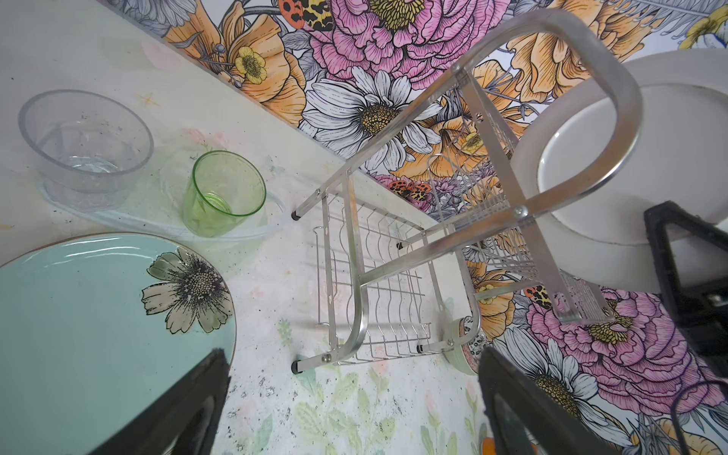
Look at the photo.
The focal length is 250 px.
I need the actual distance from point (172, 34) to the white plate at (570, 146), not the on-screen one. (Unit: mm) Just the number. 606
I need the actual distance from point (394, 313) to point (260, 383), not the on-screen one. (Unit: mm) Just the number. 308
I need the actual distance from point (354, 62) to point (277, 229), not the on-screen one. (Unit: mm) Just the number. 331
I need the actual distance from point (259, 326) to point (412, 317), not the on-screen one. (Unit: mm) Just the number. 366
